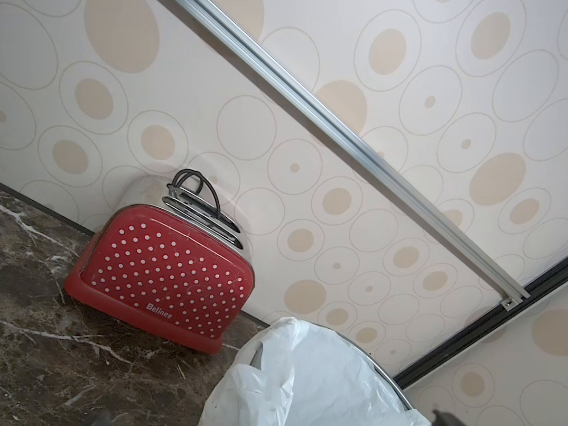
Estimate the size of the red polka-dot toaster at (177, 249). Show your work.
Real size ≈ 27.3 cm
Edges: (136, 326), (212, 186)
Size in pixels = √((212 − 136)² + (326 − 186)²) = 159 px
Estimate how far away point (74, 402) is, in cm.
40.7
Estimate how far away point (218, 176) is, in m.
0.606
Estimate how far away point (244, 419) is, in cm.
19.9
